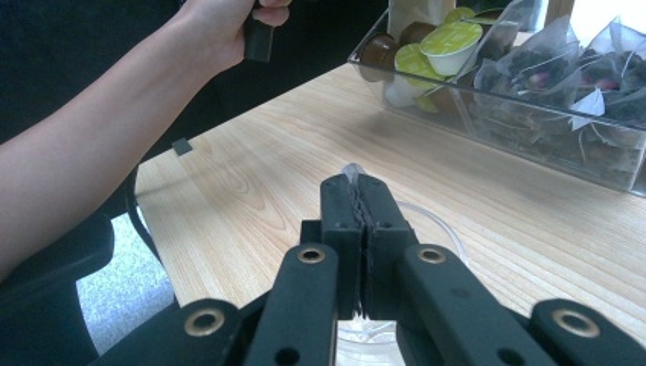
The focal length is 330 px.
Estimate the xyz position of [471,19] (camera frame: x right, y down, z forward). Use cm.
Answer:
(14.1, -15.5, 31.1)

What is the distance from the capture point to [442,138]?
34.4cm

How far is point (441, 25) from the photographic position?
0.351 m

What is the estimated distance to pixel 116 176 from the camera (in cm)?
27.8

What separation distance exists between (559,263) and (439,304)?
0.671 feet

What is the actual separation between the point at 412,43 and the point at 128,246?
4.089 feet

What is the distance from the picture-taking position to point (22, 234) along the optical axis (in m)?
0.250

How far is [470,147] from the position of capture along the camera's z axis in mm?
322

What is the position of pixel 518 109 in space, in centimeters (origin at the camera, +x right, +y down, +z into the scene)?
(14.6, -5.5, 24.5)

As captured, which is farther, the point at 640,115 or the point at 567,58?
the point at 567,58

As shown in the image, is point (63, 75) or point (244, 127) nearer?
point (244, 127)

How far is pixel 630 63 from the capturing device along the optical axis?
0.214 metres

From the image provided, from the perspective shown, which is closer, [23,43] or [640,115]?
[640,115]

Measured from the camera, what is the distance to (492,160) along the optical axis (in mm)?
299

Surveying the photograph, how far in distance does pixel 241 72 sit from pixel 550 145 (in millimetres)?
1050

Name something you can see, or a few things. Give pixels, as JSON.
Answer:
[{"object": "clear plastic cup", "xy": [427, 229]}]

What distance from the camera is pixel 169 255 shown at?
29.2 centimetres

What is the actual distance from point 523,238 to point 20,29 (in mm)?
1063
